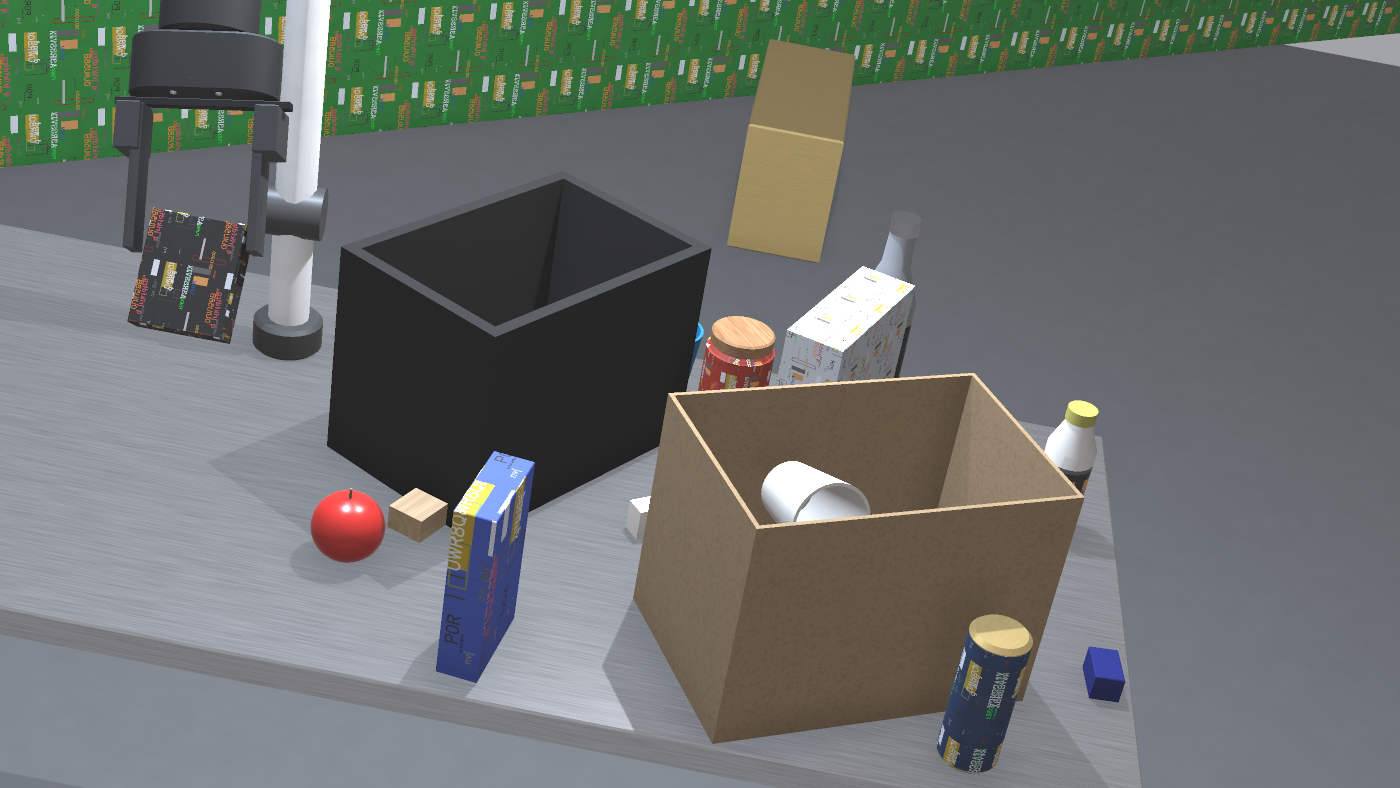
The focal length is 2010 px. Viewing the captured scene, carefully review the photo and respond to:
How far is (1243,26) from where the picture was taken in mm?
6058

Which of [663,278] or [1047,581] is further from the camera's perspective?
[663,278]

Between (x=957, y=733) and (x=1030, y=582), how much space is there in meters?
0.143

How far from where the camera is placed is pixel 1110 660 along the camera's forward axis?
181.1cm

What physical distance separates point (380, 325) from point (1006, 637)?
0.639 m

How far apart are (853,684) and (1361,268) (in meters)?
3.518

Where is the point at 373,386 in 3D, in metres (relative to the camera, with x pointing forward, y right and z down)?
(1.879, -0.306, -0.007)

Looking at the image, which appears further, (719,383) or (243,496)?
(719,383)

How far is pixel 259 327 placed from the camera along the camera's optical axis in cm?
206.6

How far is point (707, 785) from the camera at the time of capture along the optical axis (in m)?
2.909

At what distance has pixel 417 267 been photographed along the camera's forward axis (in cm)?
192.2

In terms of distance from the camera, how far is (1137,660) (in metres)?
3.334

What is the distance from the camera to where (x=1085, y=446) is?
196.1 centimetres

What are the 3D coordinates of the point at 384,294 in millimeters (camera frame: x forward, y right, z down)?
(1826, -287, -91)

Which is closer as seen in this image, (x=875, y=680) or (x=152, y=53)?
(x=152, y=53)

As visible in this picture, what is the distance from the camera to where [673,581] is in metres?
1.727

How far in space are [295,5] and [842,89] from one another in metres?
2.717
